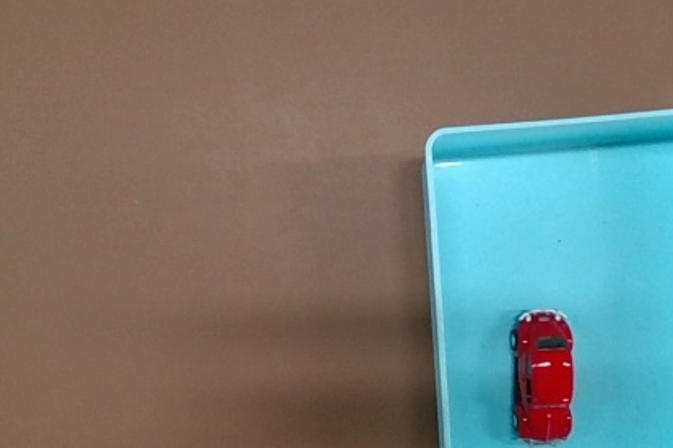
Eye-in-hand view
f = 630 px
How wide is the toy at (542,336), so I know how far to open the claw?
4.4 cm
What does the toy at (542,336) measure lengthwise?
10.8 cm
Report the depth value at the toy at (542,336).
50.4 cm
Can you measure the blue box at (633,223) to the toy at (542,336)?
12.7 cm
